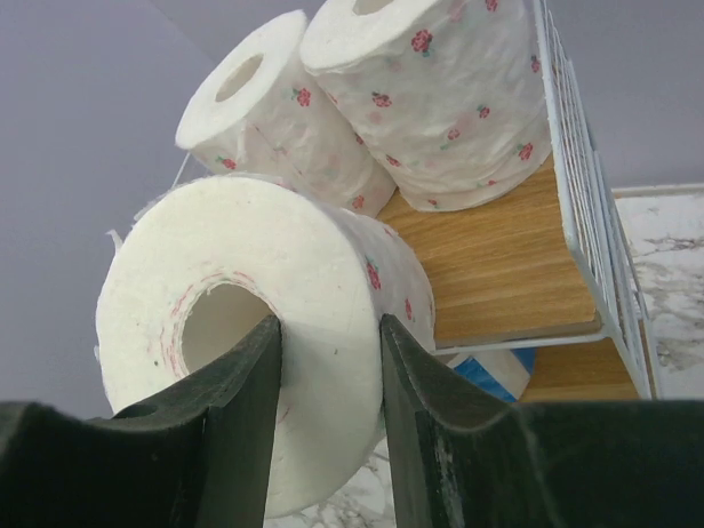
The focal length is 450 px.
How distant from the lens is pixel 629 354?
211 millimetres

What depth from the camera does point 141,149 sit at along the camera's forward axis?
0.635 meters

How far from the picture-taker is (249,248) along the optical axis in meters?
0.136

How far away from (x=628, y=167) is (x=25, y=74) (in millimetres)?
796

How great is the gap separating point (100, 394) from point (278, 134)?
0.523 meters

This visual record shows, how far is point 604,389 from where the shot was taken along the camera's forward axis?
0.319m

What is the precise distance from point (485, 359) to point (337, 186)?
0.149 meters

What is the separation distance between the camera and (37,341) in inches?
21.33

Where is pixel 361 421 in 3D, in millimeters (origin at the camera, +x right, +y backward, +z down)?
(3, -133, 47)

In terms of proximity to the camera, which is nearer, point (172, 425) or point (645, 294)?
point (172, 425)

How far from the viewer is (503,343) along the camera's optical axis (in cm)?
22.1

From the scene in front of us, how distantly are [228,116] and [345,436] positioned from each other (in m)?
0.192

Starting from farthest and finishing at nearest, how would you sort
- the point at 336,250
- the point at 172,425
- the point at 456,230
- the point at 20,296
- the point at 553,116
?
the point at 20,296 > the point at 456,230 > the point at 553,116 > the point at 336,250 > the point at 172,425

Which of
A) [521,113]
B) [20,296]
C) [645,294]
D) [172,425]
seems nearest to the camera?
[172,425]

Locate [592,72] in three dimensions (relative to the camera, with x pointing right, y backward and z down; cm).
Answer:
(28.7, -53.3, -22.9)

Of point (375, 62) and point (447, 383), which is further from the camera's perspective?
point (375, 62)

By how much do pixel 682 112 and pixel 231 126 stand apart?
559mm

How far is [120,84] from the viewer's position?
614 mm

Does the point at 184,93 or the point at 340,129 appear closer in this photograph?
the point at 340,129

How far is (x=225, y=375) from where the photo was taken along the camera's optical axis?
93 millimetres

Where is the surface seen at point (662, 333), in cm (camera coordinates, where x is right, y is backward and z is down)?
(37.8, -54.0, 8.4)

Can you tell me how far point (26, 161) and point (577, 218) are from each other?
2.007 ft

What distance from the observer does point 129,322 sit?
0.494 feet
